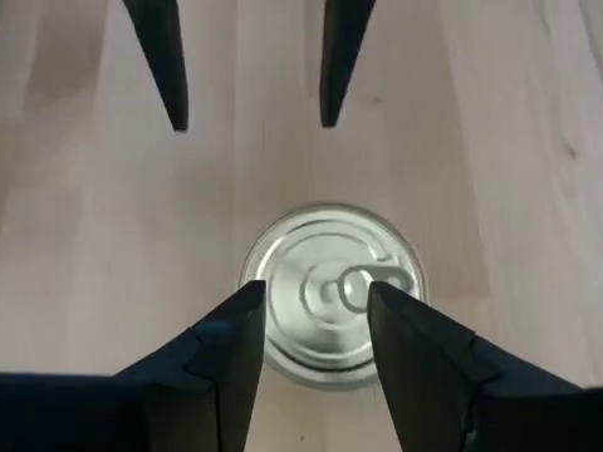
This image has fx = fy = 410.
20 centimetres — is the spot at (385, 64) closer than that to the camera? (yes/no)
no
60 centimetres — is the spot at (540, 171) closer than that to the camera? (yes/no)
yes
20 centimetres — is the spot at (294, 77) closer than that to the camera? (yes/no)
no
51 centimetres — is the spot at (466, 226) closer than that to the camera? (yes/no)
yes
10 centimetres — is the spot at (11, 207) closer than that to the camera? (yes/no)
no
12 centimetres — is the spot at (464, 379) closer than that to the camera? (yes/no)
yes
